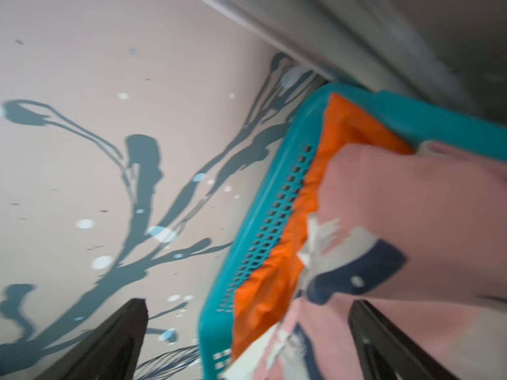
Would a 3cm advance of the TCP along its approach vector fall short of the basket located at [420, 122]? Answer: yes
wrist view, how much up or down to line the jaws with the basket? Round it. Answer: A correction of 7cm up.
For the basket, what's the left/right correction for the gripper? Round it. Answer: My estimate is 9cm to the right.
